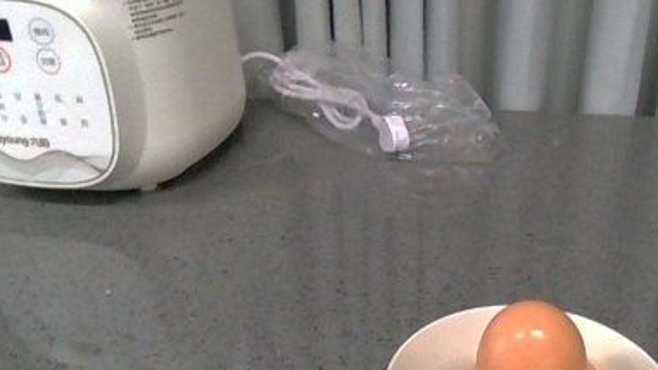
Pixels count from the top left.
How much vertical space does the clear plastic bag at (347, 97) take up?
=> About 1.9 inches
